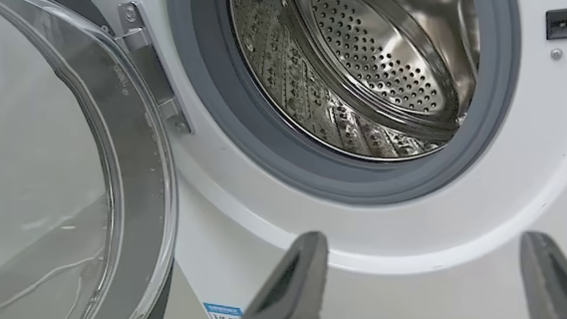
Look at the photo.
Q1. The point at [190, 155] is how far from the camera in inches? Just the number.
A1. 24.7

Q2. Is the gap between the camera and the point at [252, 78] smaller than 40 in? Return a boolean.
A2. true

Q3. The point at [421, 13] or the point at [184, 105], farther from camera?
A3. point at [421, 13]

Q4. Camera-to-point at [441, 318] range in inches? Just the number.
A4. 20.9

Q5. Of the two, the point at [477, 190] and the point at [286, 183], which is closest to the camera?
A5. point at [477, 190]

Q6. How far off is the point at [190, 155] from the point at [477, 190] in inches? Just the number.
A6. 13.4

Q7. Any idea how far the point at [421, 13] is from the point at [252, 78] in inches? Just the number.
A7. 13.3

